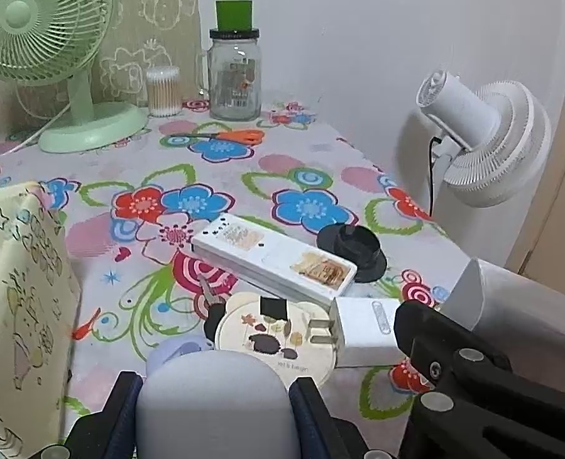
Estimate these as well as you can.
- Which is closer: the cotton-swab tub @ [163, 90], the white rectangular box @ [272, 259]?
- The white rectangular box.
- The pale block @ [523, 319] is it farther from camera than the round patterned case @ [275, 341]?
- Nope.
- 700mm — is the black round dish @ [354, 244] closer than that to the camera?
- Yep.
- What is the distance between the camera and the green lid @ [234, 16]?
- Approximately 49.8cm.
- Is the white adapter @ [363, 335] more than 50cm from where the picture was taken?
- Nope.
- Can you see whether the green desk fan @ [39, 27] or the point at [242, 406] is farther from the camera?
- The green desk fan @ [39, 27].
